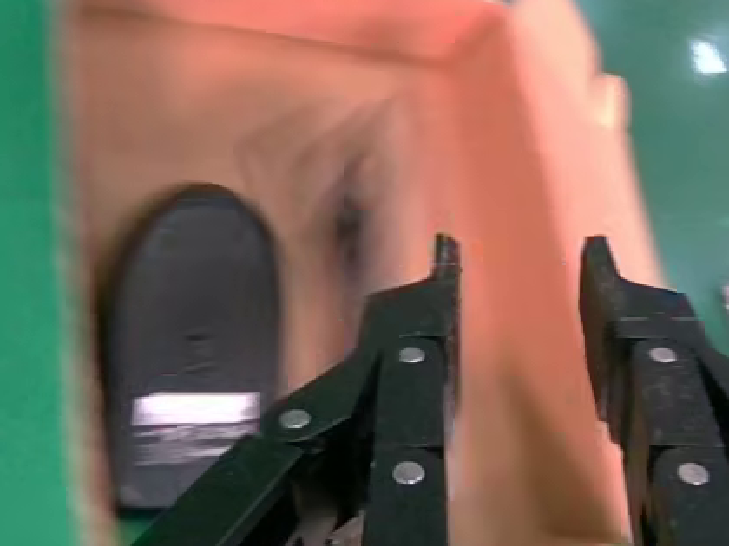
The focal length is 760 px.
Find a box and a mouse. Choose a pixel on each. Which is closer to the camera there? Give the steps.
Box: pixel (306, 13), depth ~ 30.5 cm
Mouse: pixel (188, 344), depth ~ 24.3 cm
Depths: 24.3 < 30.5
Closer to the camera: mouse
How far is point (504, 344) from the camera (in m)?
0.320
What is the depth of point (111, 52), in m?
0.270
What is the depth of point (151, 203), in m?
0.263
